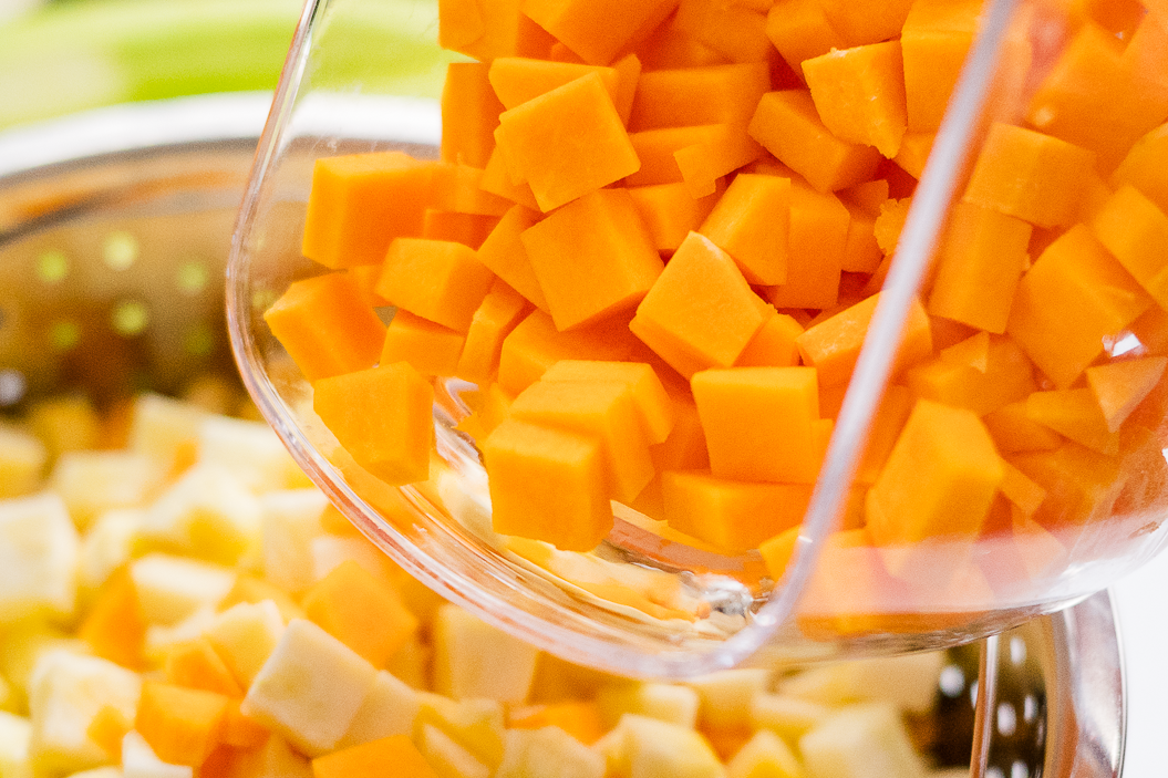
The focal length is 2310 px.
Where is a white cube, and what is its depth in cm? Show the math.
Pixel: (309, 687)
Opposite edges: (296, 744), (324, 631)
Size in pixels = √((324 - 296)² + (744 - 631)²) = 116 px
Physical size ≈ 1.3 cm
Distance = focal length × physical size / size in pixels = 2310 × 1.3 / 116 = 25.9 cm
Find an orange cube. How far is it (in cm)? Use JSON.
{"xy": [599, 1], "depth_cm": 23.0}
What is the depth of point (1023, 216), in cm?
20.6
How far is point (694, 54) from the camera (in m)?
0.238
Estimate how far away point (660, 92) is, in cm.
23.5
